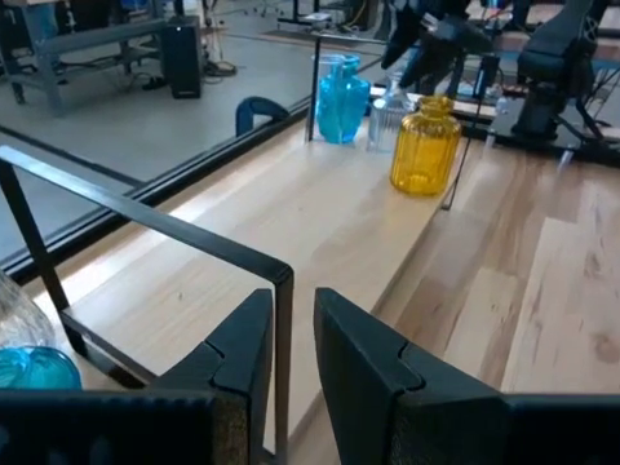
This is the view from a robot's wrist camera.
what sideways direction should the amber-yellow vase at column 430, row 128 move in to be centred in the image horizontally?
left
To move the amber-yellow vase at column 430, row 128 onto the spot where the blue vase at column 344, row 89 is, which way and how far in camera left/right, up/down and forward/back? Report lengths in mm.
49 left; 110 up; 200 forward
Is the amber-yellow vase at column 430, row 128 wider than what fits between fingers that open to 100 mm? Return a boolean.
false
